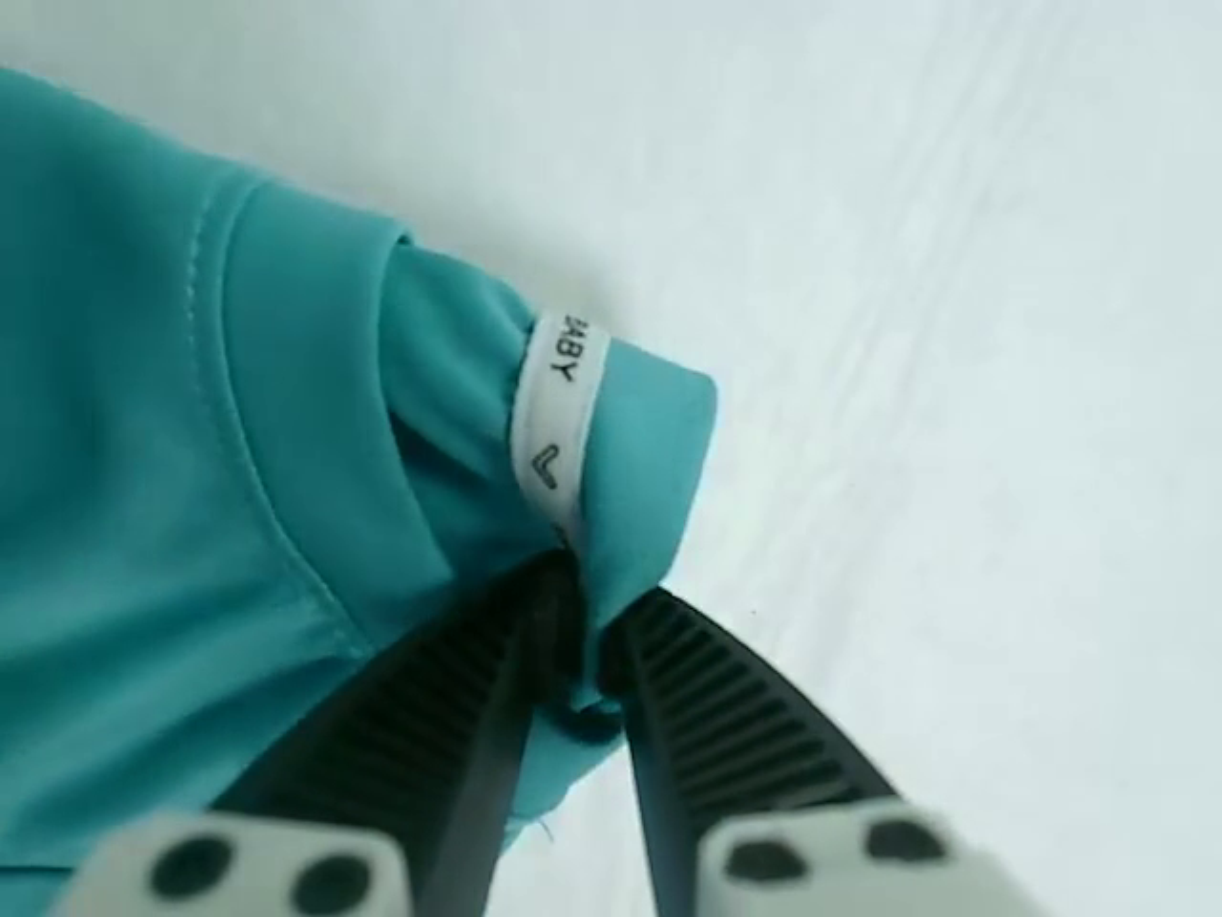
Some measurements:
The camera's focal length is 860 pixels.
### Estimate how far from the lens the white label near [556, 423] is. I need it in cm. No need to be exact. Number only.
12

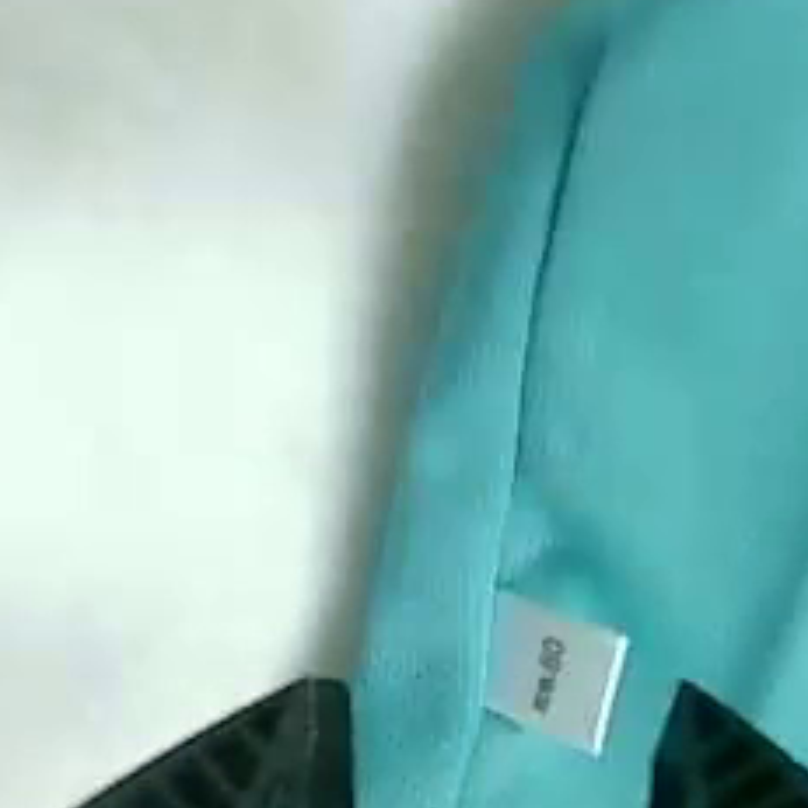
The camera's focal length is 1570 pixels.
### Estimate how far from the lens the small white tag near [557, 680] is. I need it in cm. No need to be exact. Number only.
17

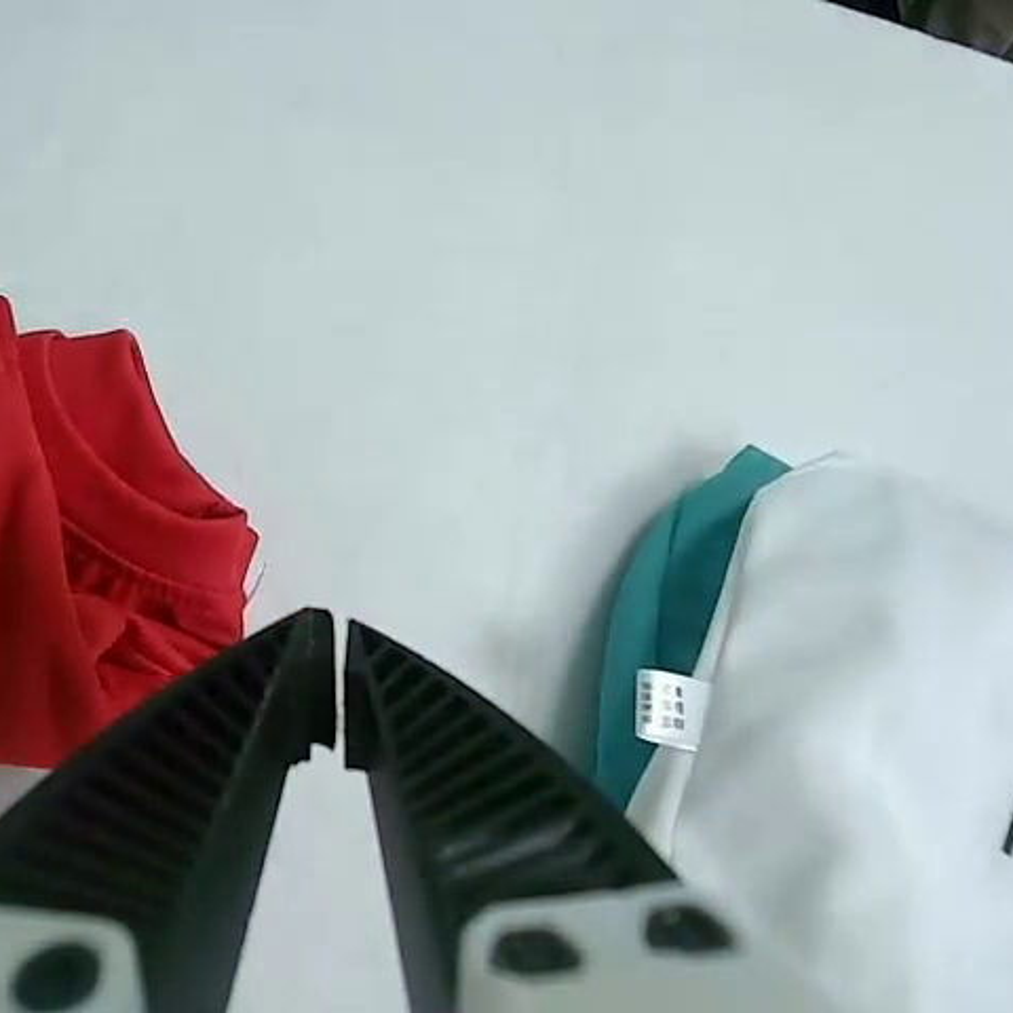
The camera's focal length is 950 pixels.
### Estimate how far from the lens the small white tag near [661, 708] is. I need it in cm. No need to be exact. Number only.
19

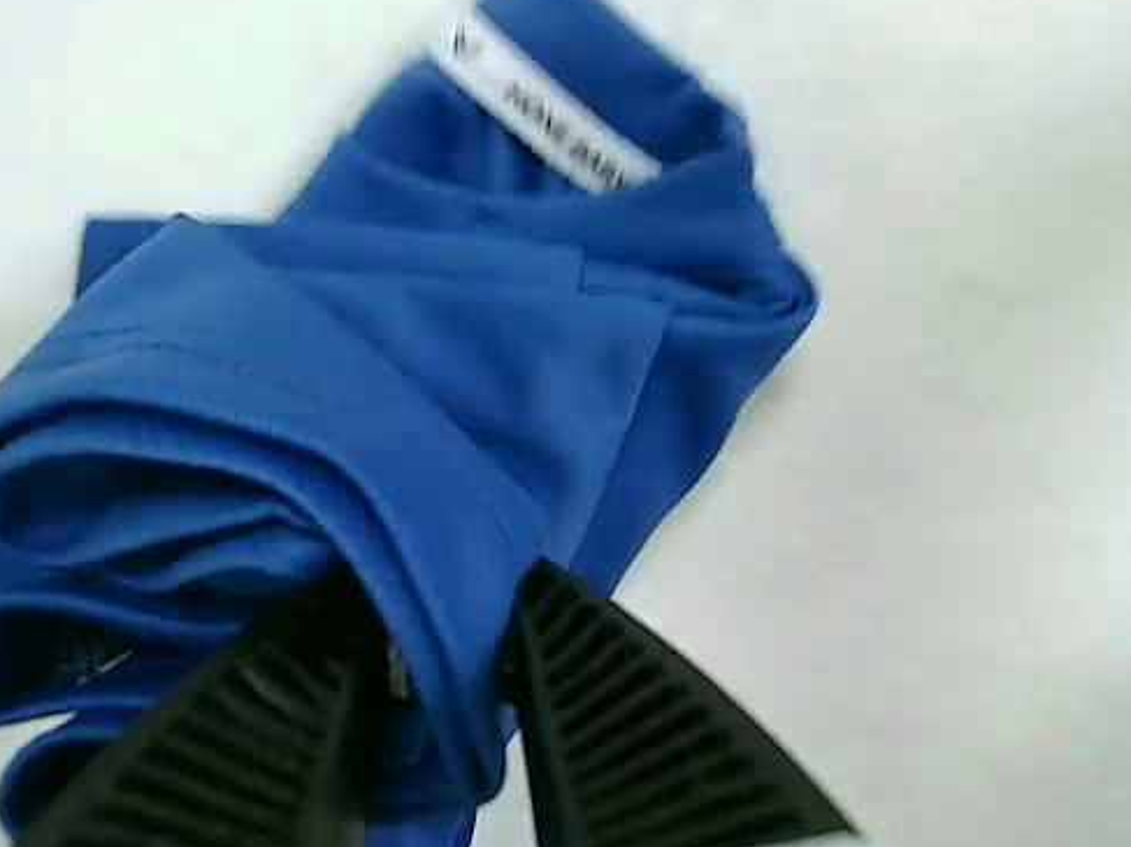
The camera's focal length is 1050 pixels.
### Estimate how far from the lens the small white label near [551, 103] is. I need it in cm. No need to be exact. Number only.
19

